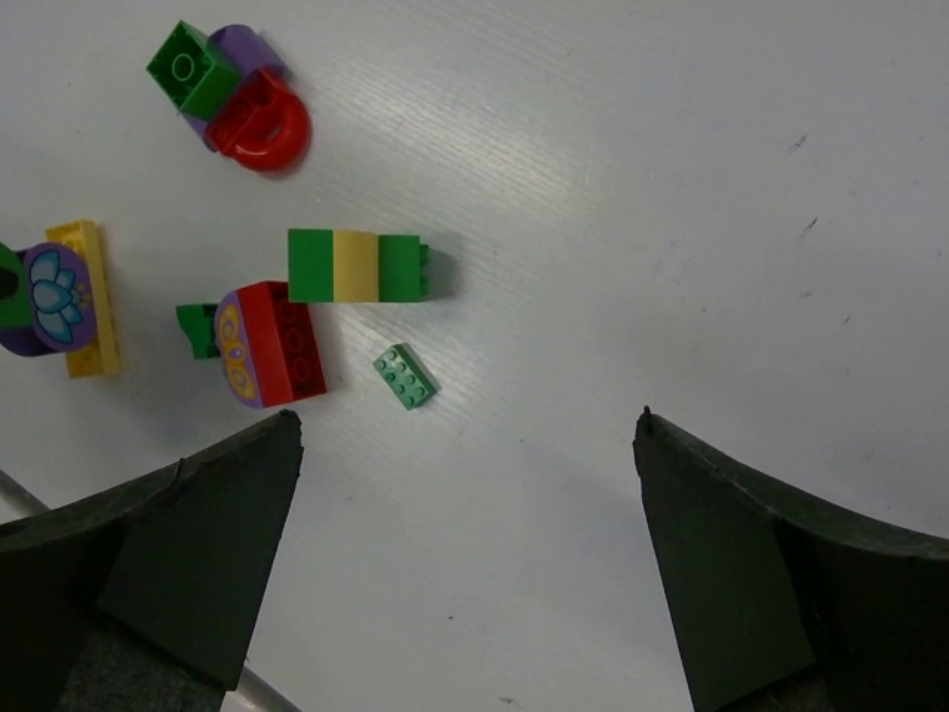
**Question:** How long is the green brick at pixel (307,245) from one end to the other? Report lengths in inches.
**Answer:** About 1.2 in, I think.

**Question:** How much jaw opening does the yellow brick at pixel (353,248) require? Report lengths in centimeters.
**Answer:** Maybe 1.9 cm.

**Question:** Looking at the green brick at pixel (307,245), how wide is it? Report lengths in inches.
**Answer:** It measures about 0.7 in.

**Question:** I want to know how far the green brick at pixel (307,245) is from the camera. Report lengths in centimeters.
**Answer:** Close to 25.0 cm.

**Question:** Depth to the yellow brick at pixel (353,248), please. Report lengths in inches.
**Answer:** Somewhere near 10.1 in.

